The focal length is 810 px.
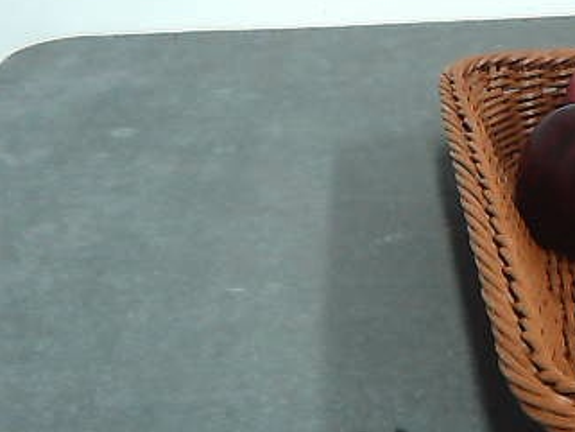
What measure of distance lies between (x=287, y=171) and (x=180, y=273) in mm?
112

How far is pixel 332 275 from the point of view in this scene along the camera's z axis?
37.5 cm

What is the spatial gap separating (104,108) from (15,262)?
200mm

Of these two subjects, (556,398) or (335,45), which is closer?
(556,398)

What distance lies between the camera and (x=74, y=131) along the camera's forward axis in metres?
0.55

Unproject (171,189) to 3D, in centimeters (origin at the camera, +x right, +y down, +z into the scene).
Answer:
(-6.4, -1.5, 46.4)

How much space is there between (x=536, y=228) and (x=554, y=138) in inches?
1.61

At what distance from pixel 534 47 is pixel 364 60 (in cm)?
13.5

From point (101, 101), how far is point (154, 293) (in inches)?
10.23

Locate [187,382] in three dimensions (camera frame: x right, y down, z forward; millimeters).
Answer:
(-39, 65, 319)

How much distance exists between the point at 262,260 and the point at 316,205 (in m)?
0.06

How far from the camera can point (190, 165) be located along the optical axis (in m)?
0.49

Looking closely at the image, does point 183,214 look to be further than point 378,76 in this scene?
No

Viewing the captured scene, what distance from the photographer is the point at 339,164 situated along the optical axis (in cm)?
47.5

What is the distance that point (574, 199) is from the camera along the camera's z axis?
1.065 ft

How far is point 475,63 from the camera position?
430 mm

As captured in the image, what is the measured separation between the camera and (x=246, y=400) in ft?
1.00

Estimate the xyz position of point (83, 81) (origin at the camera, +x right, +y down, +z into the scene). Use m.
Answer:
(-0.151, -0.100, 0.638)

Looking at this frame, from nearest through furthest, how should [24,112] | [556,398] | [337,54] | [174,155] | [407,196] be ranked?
[556,398]
[407,196]
[174,155]
[24,112]
[337,54]

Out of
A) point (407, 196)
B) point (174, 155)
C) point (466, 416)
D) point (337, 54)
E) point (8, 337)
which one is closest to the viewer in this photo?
point (466, 416)

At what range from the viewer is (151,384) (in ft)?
1.05

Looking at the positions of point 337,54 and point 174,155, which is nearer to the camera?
point 174,155

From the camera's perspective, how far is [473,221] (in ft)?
0.94
